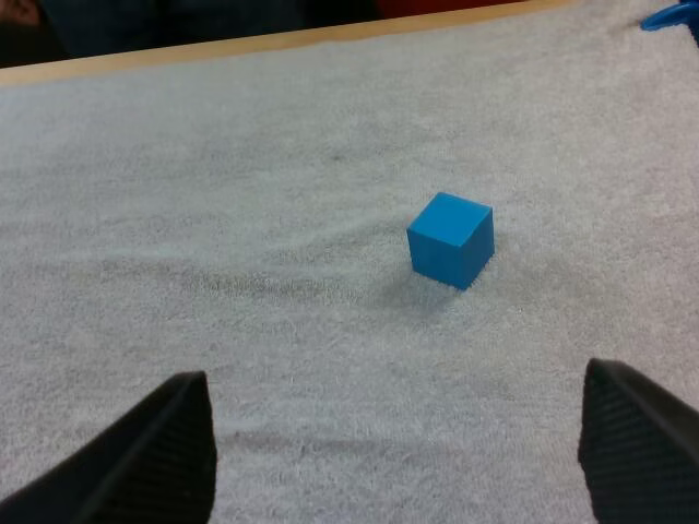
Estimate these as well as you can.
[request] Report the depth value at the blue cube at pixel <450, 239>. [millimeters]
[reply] 408 mm
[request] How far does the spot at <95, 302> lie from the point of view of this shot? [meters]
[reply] 0.488 m
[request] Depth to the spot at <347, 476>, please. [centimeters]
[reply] 35.8 cm
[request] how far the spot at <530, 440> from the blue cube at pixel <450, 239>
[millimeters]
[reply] 127 mm
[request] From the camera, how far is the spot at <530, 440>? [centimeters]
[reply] 35.3 cm
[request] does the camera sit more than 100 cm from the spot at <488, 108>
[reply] No
